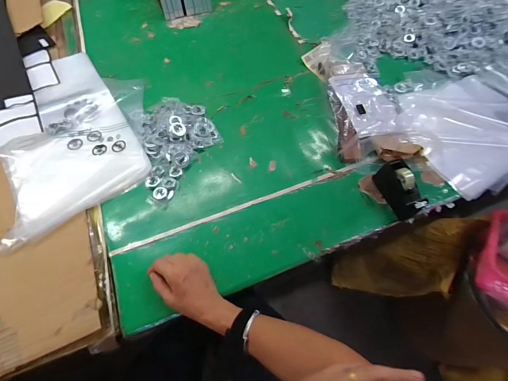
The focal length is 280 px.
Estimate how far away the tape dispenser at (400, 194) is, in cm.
58.3
